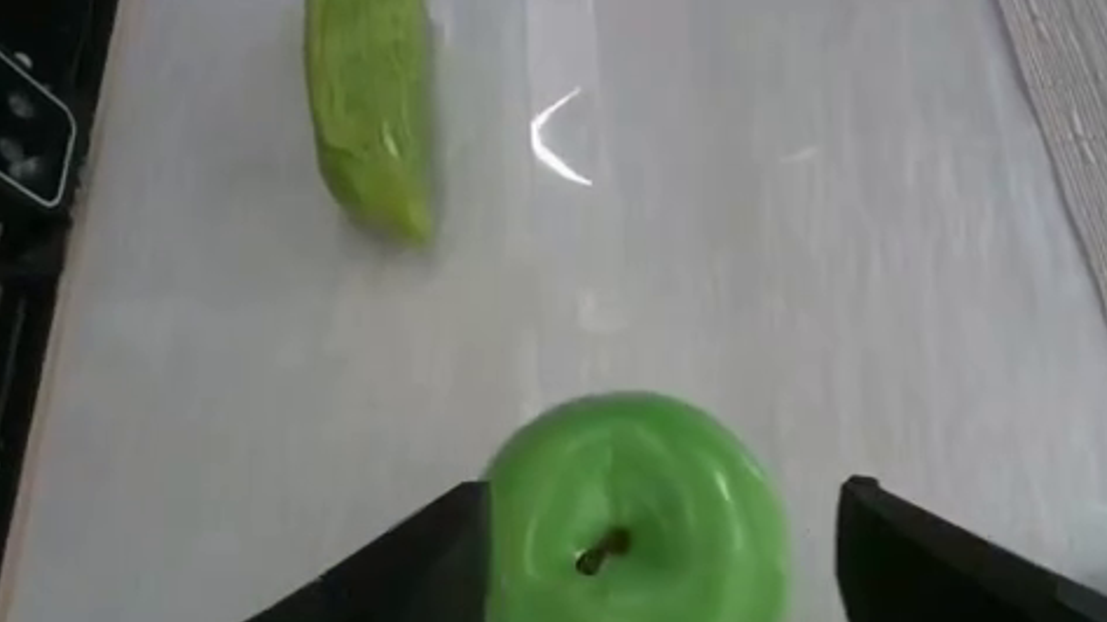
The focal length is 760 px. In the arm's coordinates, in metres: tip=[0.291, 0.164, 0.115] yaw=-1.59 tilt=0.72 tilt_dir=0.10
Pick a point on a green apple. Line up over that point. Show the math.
Green apple: pixel (630, 557)
Spot straight below the gripper: (687, 576)
Gap right in the image ≈ -0.012 m
Gap up in the image ≈ 0.005 m
Image right, in the arm's axes = (cos(yaw), sin(yaw)) = (cos(-1.59), sin(-1.59)) = (-0.019, -1.000)
Image up, in the arm's axes = (-sin(yaw), cos(yaw)) = (1.000, -0.019)
Move = gap right × image right + gap up × image up = -0.012 × (-0.019, -1.000) + 0.005 × (1.000, -0.019) = (0.005, 0.012) m
Target = tip + move = (0.291, 0.164) + (0.005, 0.012) = (0.296, 0.176) m
Length of the move = √(0.005² + 0.012²) = 0.013 m
Lined up before moving (within 0.02 m)? 0.013 < 0.02, so yes
